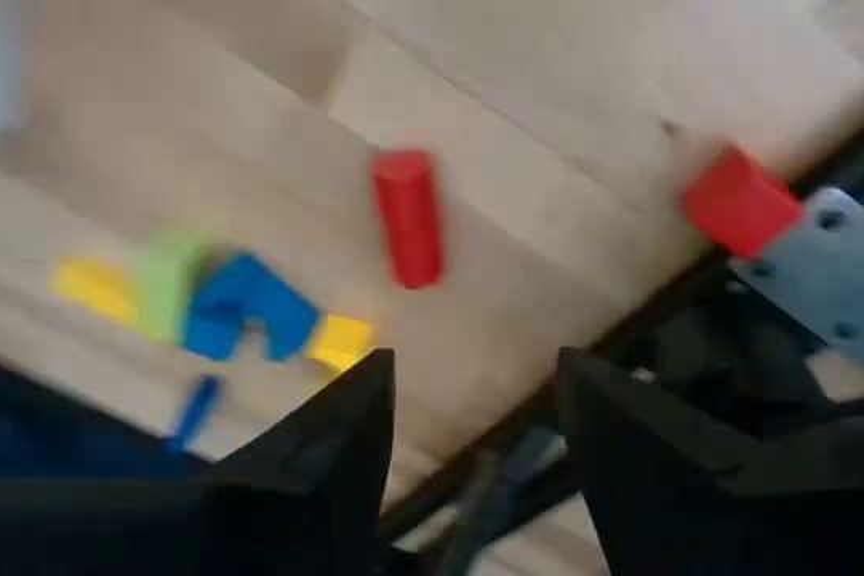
Splitting the photo into two halves along a vertical line through the gripper, is the red cube seen at (x=740, y=199) missing from the left or right part? -> left
For a grab at the centre of this view, which way should the robot correct to get the red cube seen at (x=740, y=199), left or right? -> right
